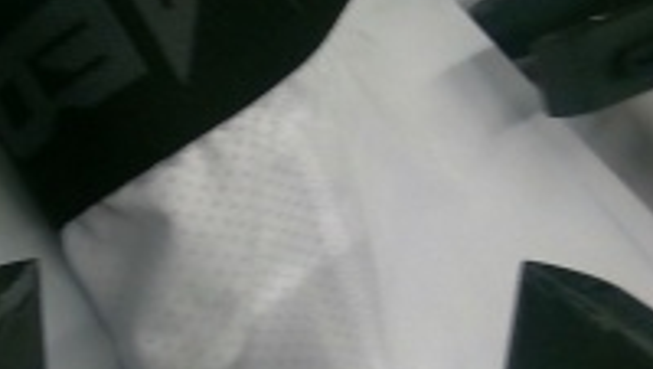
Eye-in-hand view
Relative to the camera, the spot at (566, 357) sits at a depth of 3.5 inches.
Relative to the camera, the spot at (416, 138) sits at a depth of 8.1 inches.
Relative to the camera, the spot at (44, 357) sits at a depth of 3.4 inches.
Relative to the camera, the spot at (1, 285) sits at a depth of 3.1 inches.
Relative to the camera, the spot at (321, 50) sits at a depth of 6.3 inches.
